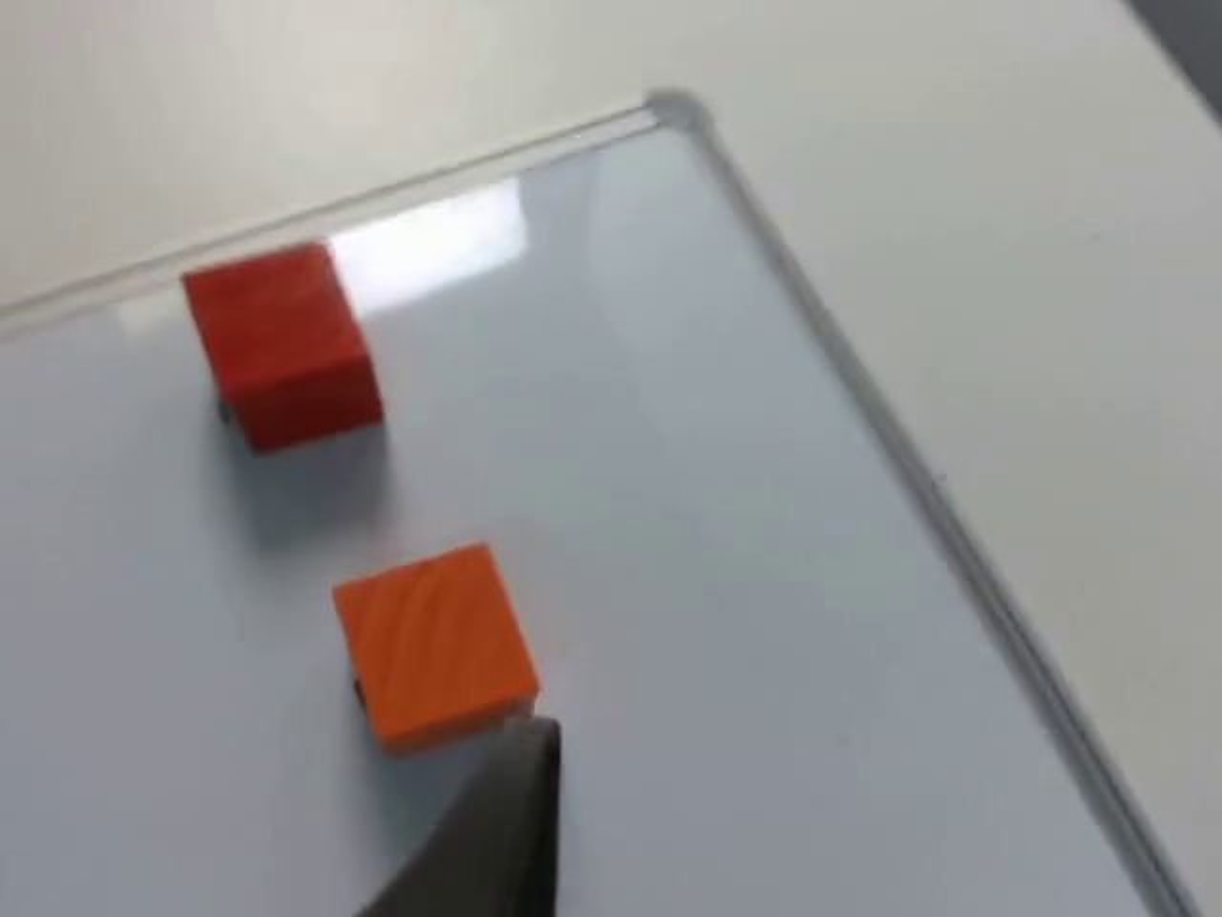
Laying a cloth over one half of the frame, left or right, which half leaves the red cube located at [285, 344] covered?
1. right
2. left
Answer:
2
To drag the red cube located at [285, 344] toward the centre of the photo, which way should it be pulled, right or left?
1. right
2. left
Answer:
1
